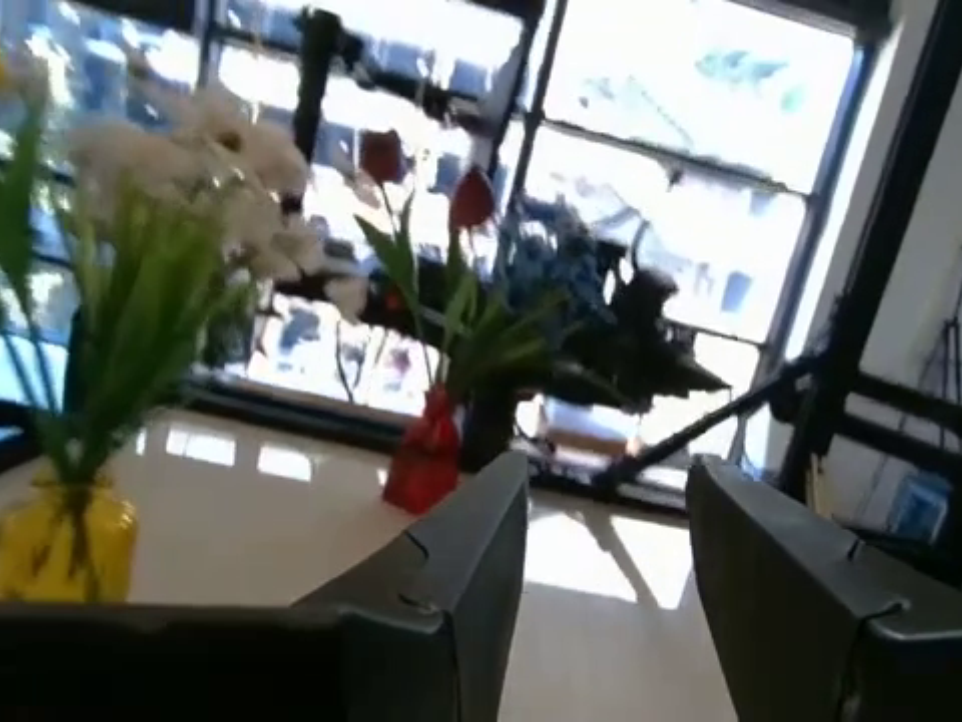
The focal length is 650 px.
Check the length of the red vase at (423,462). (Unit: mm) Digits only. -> 100
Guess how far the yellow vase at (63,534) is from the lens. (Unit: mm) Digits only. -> 305
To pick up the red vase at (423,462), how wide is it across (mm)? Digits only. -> 57
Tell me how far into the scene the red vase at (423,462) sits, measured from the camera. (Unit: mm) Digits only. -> 589
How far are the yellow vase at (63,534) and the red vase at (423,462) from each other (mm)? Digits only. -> 310
